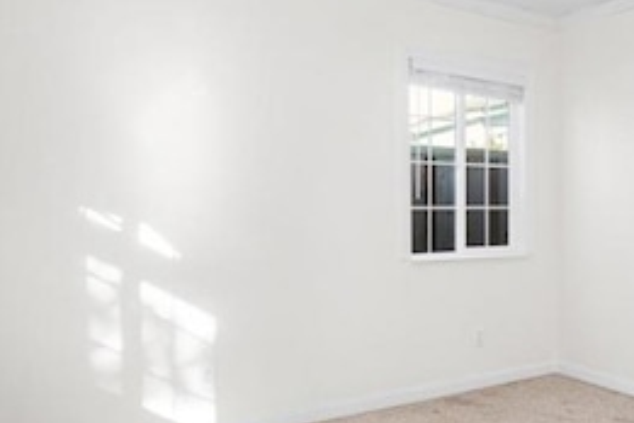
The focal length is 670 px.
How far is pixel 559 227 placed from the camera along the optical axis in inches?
185

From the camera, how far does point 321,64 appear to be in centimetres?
398

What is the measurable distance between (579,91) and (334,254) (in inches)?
84.0

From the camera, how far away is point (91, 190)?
3.46 m

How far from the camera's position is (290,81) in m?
3.90

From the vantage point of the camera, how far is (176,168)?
11.9 feet

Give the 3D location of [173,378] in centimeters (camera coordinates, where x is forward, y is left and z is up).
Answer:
(360, 65, -83)

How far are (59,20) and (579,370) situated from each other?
3.71 meters

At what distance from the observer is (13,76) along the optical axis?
11.0 feet

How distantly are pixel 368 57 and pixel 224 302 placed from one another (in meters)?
1.65

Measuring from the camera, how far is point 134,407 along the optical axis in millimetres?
3528

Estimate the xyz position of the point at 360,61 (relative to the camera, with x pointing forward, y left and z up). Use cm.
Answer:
(409, -30, 89)

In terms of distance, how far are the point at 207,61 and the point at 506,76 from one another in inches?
79.0

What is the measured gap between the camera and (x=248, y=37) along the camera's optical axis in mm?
3801

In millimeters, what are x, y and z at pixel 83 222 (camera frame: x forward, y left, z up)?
(3443, 1002, -54)

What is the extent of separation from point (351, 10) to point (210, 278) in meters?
1.73

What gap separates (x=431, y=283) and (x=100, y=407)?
194 centimetres

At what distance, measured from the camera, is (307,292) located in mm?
3926
